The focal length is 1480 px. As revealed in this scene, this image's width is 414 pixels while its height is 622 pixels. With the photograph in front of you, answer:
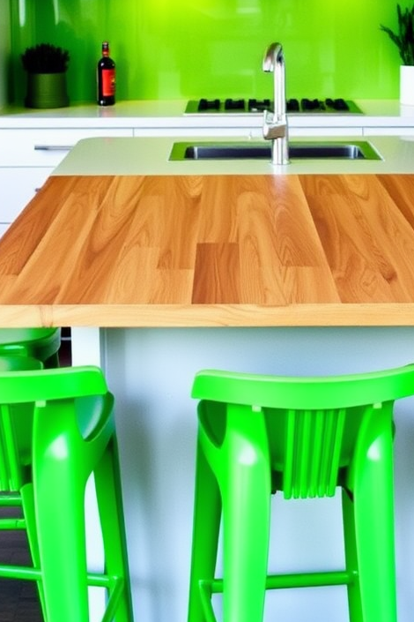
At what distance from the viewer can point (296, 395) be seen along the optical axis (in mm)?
2299

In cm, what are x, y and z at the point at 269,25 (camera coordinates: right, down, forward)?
(26, -120, 619)

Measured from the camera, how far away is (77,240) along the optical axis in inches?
118

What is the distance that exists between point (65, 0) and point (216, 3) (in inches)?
24.9

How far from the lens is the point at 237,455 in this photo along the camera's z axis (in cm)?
236

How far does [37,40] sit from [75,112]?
0.58m

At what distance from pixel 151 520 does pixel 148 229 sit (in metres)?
0.60

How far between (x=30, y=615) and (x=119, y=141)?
6.05 feet

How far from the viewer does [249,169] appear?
13.1 feet

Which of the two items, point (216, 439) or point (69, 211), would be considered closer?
point (216, 439)

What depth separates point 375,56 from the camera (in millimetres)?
6198

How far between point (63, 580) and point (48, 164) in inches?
132

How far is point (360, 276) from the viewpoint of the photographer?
2.63 m

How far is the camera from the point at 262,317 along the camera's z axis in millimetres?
2424

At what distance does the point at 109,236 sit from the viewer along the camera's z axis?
9.92ft

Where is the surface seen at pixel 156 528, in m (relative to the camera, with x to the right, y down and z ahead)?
(-0.10, 0.43, 2.98)

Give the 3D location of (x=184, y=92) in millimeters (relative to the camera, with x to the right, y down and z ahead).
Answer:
(-96, -929, 6260)

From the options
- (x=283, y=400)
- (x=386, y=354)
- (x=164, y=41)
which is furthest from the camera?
(x=164, y=41)

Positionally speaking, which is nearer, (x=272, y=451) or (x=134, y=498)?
(x=272, y=451)

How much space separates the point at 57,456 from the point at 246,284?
1.48 ft

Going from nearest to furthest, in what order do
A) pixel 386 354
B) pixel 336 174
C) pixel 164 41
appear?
pixel 386 354, pixel 336 174, pixel 164 41

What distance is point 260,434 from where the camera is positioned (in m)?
2.35

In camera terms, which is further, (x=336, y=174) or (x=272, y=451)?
(x=336, y=174)
